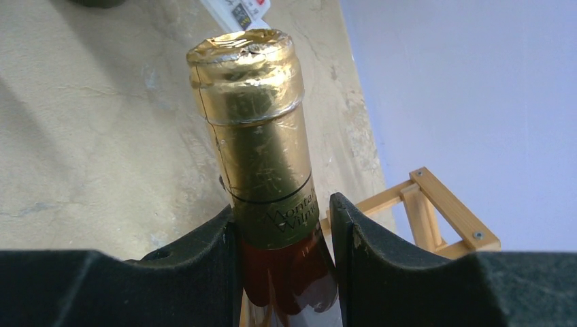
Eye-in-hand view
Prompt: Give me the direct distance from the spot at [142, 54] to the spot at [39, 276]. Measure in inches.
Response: roughly 11 in

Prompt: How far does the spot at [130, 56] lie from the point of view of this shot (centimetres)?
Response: roughly 25 cm

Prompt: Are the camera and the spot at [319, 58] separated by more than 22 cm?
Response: yes

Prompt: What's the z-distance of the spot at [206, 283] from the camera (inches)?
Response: roughly 3 in

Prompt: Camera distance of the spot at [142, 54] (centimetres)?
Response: roughly 26 cm

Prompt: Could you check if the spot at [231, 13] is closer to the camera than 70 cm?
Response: yes

